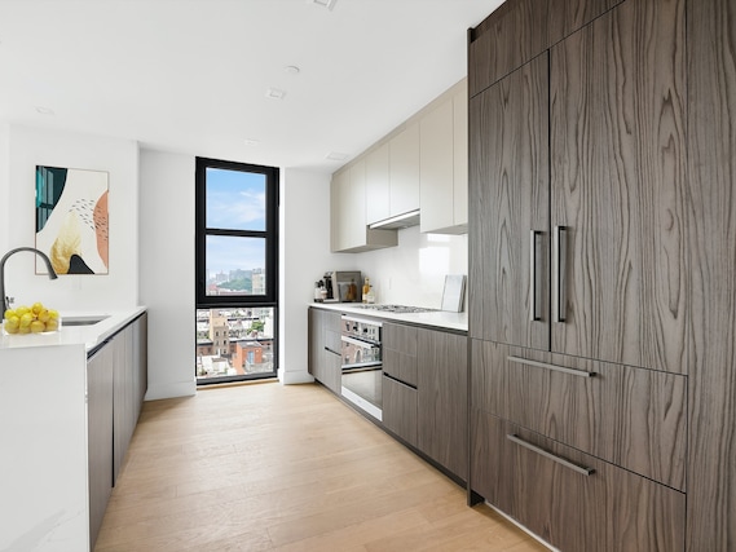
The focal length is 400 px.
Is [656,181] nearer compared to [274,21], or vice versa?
[656,181]

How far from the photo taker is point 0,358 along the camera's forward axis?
1380mm

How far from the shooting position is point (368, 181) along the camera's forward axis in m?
3.79

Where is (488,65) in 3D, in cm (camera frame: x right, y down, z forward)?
(58, -102, 195)

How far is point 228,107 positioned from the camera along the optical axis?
2.96 meters

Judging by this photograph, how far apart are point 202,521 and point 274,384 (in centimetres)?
255

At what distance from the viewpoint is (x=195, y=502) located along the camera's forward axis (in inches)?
81.1

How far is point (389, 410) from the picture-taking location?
283cm

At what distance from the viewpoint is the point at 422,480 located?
7.58ft

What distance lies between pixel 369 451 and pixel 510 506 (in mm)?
1083

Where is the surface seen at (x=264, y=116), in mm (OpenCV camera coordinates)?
(-807, -1239, 3124)

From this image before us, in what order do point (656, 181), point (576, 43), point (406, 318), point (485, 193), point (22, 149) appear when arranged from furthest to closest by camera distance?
point (22, 149), point (406, 318), point (485, 193), point (576, 43), point (656, 181)

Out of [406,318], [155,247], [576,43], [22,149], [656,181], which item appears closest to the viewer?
[656,181]

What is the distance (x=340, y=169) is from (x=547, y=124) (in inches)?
121

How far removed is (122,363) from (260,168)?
2.88 metres

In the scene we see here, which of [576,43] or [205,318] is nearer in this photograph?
[576,43]

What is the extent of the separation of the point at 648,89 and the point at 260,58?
1938 mm

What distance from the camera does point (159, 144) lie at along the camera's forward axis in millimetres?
3743

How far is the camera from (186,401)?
3831 millimetres

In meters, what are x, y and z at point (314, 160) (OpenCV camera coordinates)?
(-0.56, -1.22, 4.24)

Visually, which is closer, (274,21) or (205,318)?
(274,21)

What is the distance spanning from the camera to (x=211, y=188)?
440 centimetres

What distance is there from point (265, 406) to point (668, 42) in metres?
3.57
